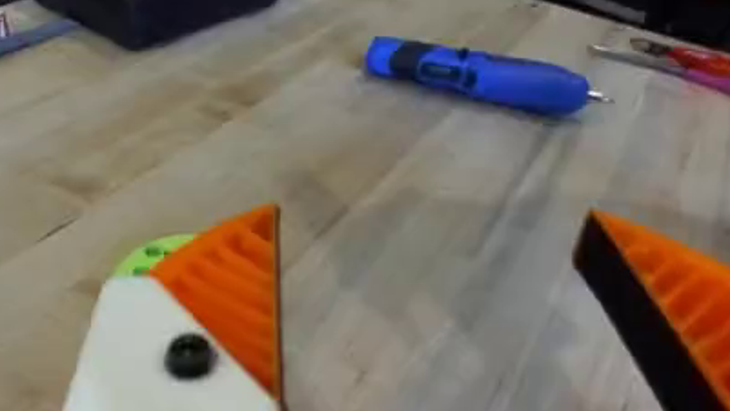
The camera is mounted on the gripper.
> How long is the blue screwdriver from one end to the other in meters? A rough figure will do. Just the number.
0.25
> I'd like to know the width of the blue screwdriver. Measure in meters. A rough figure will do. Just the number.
0.04
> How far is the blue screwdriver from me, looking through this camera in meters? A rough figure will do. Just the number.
0.60
